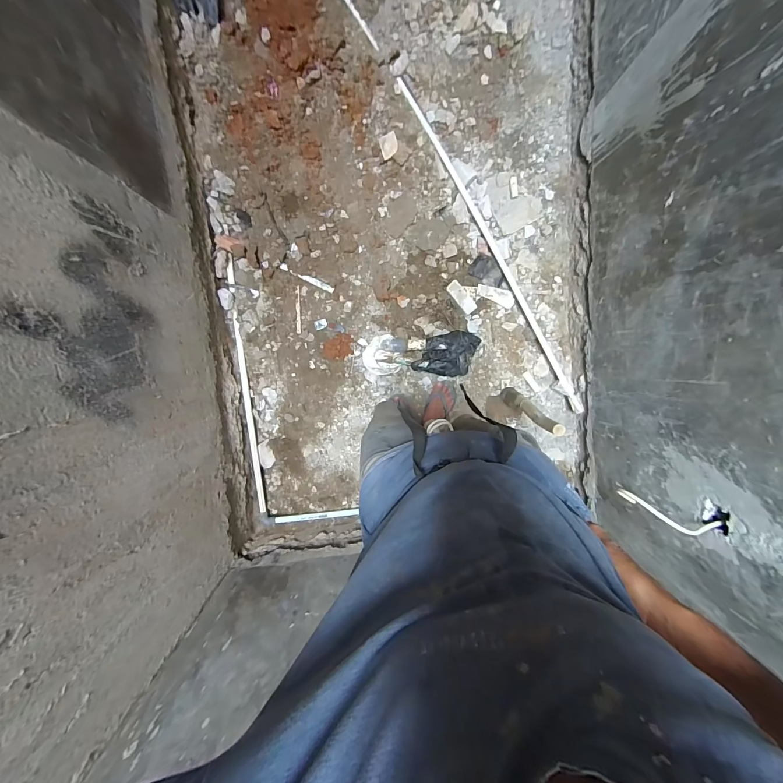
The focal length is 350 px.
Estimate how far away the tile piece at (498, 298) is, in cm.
143.8
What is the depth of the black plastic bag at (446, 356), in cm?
140.6
